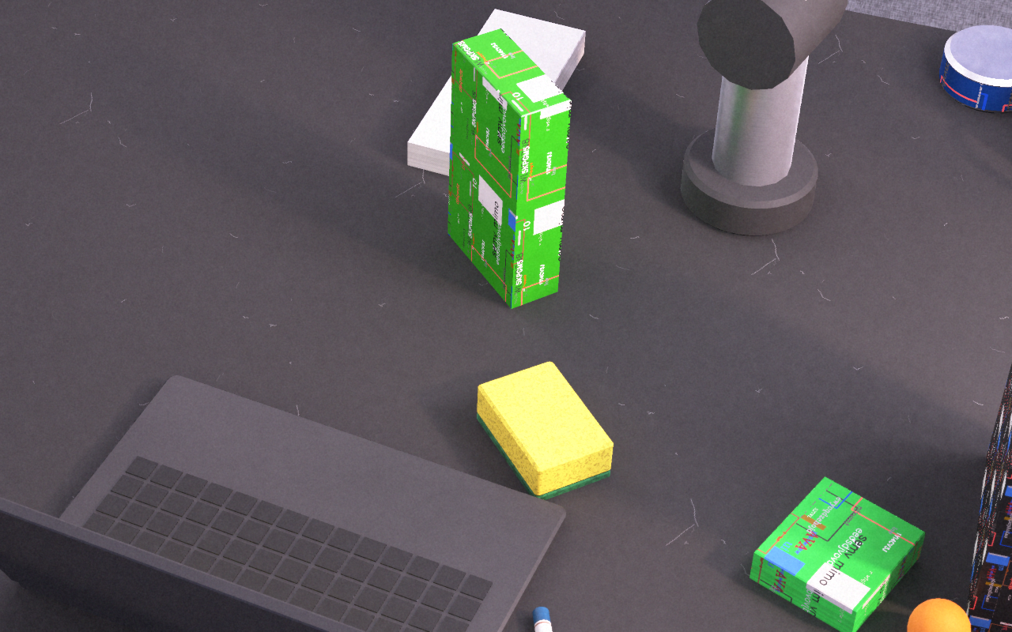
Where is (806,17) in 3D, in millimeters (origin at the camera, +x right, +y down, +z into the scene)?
(216, -215, 1563)

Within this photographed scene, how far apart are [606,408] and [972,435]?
0.848ft

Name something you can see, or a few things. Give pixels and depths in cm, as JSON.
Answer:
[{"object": "box", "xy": [507, 166], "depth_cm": 153.6}]

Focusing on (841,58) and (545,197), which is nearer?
(545,197)

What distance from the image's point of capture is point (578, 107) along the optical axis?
1.795 meters

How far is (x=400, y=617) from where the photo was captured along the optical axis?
1.379 meters

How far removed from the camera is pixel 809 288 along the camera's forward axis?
164.2 centimetres

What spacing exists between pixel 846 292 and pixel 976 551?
277mm

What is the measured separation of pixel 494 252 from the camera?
1605 mm

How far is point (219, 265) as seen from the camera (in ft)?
5.368

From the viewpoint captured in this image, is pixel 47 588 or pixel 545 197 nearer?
pixel 47 588

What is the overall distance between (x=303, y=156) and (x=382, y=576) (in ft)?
1.483

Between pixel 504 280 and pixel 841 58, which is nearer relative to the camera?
pixel 504 280

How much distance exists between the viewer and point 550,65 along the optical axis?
5.886 feet

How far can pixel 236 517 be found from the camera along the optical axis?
1.436 meters

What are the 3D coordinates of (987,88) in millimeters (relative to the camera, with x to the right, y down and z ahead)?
(397, -188, 1790)

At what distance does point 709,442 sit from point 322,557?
0.291 metres

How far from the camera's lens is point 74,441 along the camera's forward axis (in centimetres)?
149.8
